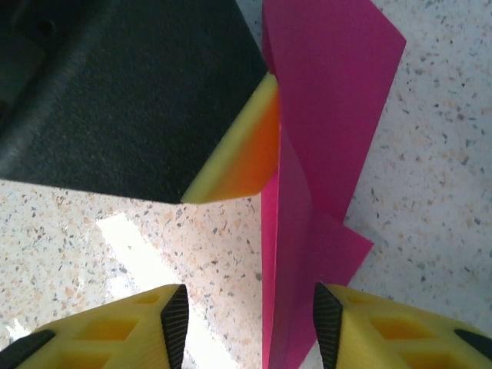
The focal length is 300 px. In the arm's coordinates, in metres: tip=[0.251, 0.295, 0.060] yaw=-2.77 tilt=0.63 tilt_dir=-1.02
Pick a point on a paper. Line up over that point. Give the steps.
Paper: at (332, 51)
Where the gripper would land: (265, 277)
Gap right in the picture ≈ 0.035 m
Gap up in the picture ≈ 0.107 m
Picture right, in the arm's axes = (cos(yaw), sin(yaw)) = (cos(-2.77), sin(-2.77)) = (-0.932, -0.363)
Picture up, in the arm's axes = (-sin(yaw), cos(yaw)) = (0.363, -0.932)
Move = gap right × picture right + gap up × picture up = 0.035 × (-0.932, -0.363) + 0.107 × (0.363, -0.932) = (0.006, -0.112) m
Target = tip + move = (0.251, 0.295) + (0.006, -0.112) = (0.257, 0.183) m
Distance to move = √(0.006² + (-0.112)²) = 0.112 m
Lined up to begin with (within 0.02 m)? 0.112 ≥ 0.02, so no
